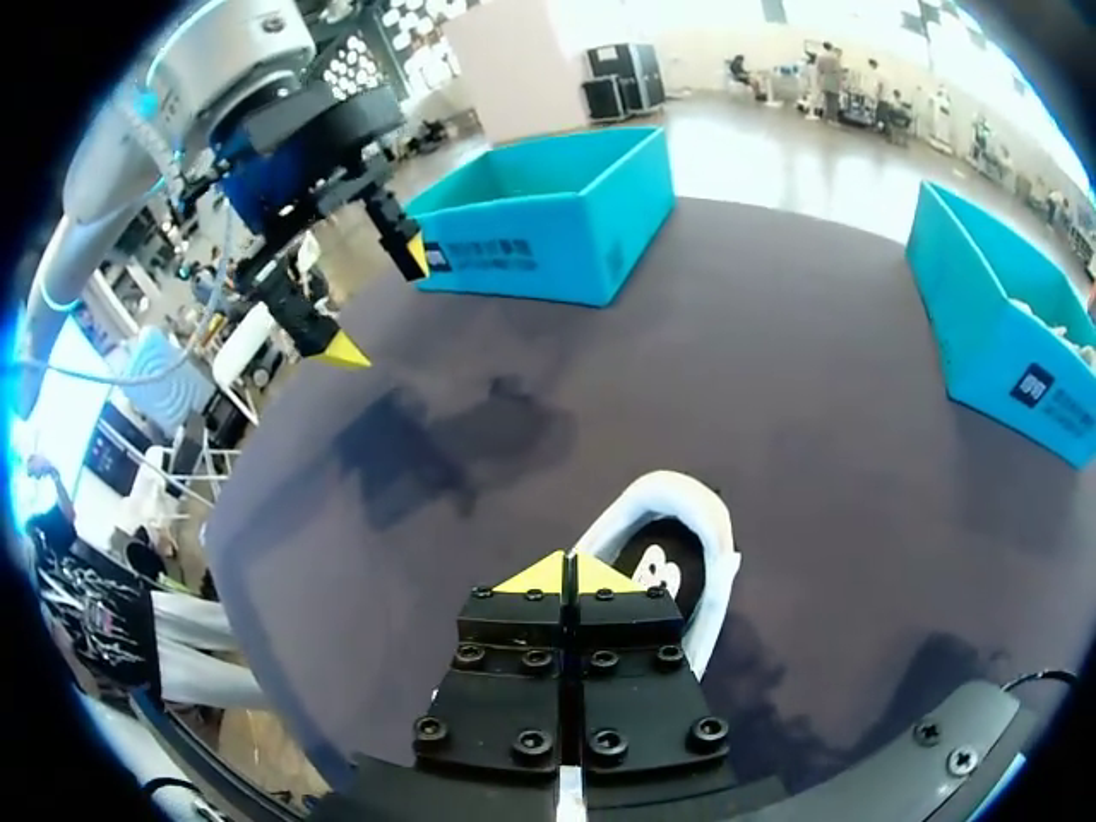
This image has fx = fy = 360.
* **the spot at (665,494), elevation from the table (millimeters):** 114
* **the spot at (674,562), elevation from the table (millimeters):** 56
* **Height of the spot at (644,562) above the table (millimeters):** 50
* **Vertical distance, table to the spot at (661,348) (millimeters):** 0
